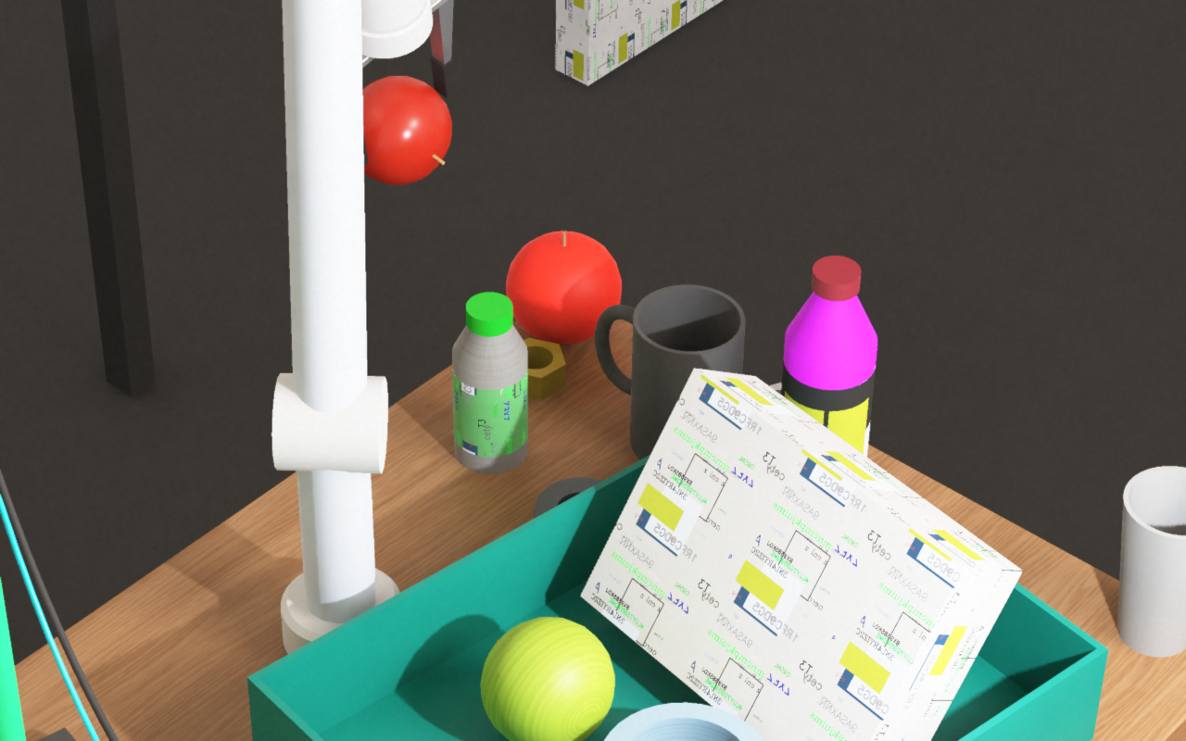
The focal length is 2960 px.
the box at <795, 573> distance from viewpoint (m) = 1.71
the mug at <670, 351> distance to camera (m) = 1.89
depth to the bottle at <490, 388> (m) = 1.90
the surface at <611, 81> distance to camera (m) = 3.75
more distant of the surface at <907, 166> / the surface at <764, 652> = surface at <907, 166>
